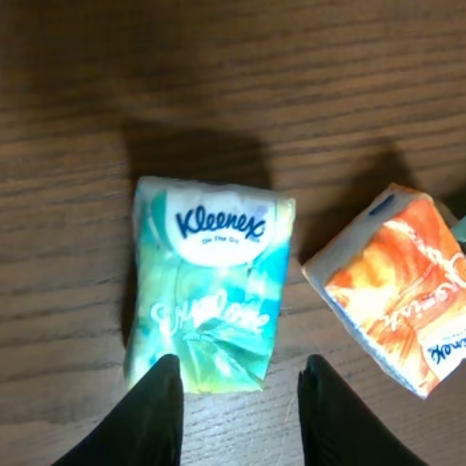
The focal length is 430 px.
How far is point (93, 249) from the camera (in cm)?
16.2
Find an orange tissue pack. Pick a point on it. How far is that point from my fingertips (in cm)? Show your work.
Where the fingertips would meet: pixel (232, 380), depth ≈ 9.5 cm
Orange tissue pack: pixel (413, 301), depth ≈ 16.2 cm
Ahead = object depth - fingertip depth = 16.2 - 9.5 = 6.7 cm
Right of the fingertips ≈ 6.7 cm
Down from the fingertips ≈ -0.6 cm
Total distance = √(ahead² + right² + down²) = √(6.7² + 6.7² + (-0.6)²) = 9.5 cm
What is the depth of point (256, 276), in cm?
14.5
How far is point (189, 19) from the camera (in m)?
0.152
